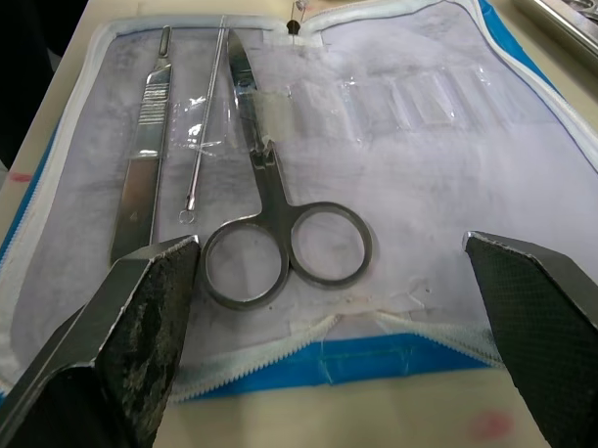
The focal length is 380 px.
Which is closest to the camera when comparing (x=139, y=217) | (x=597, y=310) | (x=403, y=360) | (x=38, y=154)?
(x=597, y=310)

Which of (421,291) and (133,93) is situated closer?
(421,291)

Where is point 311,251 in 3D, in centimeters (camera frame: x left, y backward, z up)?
(-0.3, -10.3, -0.7)

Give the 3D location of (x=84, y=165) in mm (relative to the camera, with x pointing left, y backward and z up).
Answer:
(67, -118, 18)

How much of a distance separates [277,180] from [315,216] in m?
0.017

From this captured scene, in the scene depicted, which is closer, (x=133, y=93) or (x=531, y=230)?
(x=531, y=230)

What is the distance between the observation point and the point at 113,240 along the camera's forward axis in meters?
0.102

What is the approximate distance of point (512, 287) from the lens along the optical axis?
82 mm

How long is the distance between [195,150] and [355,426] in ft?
0.299

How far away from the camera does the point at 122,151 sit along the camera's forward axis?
122 mm

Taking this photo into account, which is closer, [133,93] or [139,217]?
[139,217]

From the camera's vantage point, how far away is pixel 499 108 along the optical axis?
5.28 inches

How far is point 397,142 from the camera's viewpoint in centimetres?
12.4

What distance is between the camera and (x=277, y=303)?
9.4cm

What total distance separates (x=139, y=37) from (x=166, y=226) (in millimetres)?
103

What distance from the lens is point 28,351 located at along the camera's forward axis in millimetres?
81

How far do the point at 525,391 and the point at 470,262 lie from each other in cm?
3.3

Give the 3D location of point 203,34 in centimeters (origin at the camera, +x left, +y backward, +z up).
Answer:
(4.1, -16.3, 8.2)

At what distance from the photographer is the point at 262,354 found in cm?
8.7

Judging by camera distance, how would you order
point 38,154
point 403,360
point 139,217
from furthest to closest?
point 38,154, point 139,217, point 403,360

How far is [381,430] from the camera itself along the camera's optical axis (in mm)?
79

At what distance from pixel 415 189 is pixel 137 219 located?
80 millimetres
